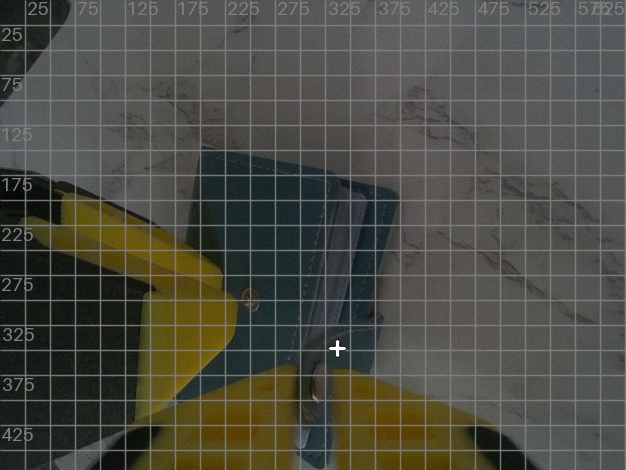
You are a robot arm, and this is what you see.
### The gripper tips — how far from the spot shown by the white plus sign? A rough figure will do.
roughly 2 centimetres

